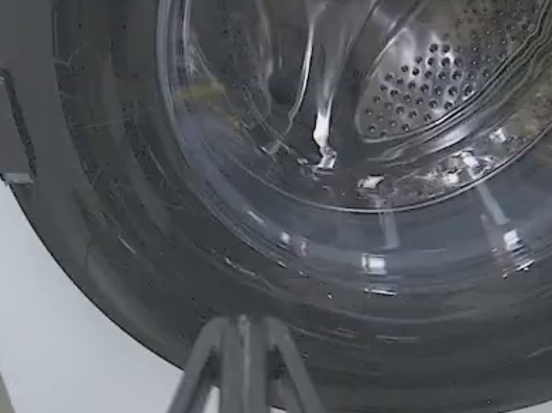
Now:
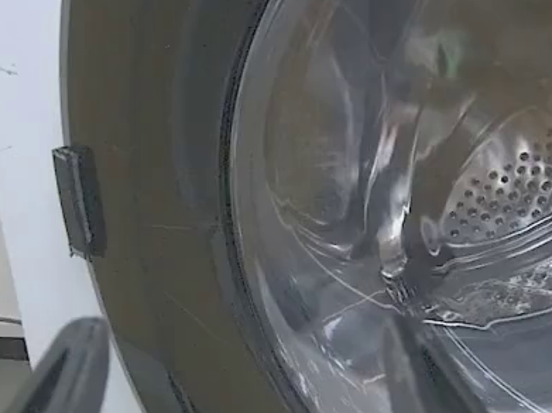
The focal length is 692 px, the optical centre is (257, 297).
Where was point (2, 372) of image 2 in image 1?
out of view
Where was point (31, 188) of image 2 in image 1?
out of view
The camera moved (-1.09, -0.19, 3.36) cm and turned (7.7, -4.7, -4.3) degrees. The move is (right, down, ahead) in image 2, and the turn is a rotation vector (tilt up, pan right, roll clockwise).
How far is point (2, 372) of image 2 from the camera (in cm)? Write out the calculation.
In image 1: out of view, so can't triangulate
Depth ≈ 106.9 cm
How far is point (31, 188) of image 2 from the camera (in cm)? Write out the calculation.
In image 1: out of view, so can't triangulate
Depth ≈ 39.7 cm
